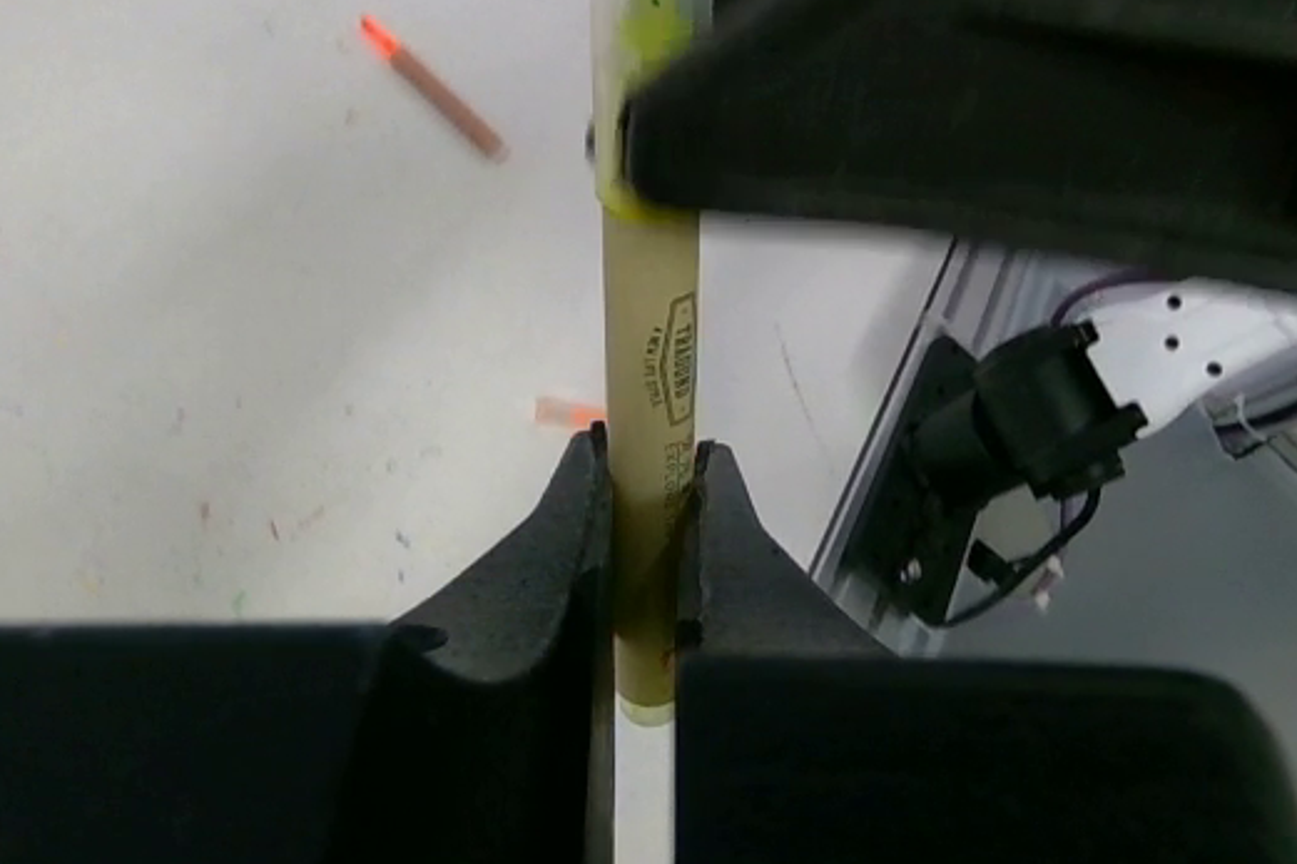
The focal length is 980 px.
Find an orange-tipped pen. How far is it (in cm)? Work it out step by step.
Position in the image: (392, 51)
Opposite edges: (361, 19), (504, 157)
Size in pixels = sqrt((504 - 361)^2 + (157 - 19)^2) = 199 px
Real size: about 10.9 cm
Distance = focal length * real size / size in pixels = 980 * 10.9 / 199 = 53.7 cm
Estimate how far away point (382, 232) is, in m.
0.484
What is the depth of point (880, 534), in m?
0.551
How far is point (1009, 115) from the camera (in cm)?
9.2
